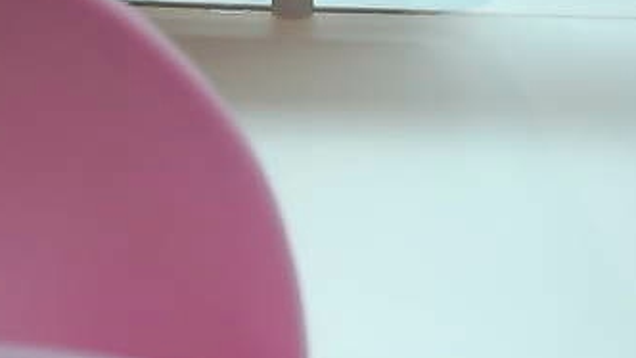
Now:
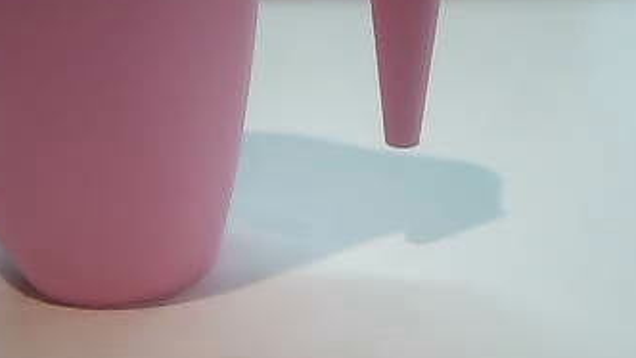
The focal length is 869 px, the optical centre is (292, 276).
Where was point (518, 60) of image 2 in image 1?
[384, 277]
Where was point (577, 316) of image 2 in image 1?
out of view
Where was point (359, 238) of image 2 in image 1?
out of view
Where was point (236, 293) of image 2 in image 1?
out of view
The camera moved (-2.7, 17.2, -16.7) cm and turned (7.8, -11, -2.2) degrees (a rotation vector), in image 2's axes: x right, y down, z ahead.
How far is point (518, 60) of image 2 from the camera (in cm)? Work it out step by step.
Match in image 1: (384, 277)
Lens distortion: small
Corrected for the turn = (384, 277) rotated by (-7.8, 11, 2.2) degrees = (558, 406)
Shift in y = 406 - 60 = 346 px
Pixels from centre = 406 - 276 = 130 px
Depth = (focal length * move down - pixels from centre * move ahead) / shift = (869 * 17.2 - 130 * (-16.7)) / 346 = (14946.8 - (-2171)) / 346 = 17117.8 / 346 = 49.5 cm
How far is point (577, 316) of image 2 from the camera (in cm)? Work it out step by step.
Match in image 1: out of view, so can't triangulate
Depth ≈ 31.7 cm
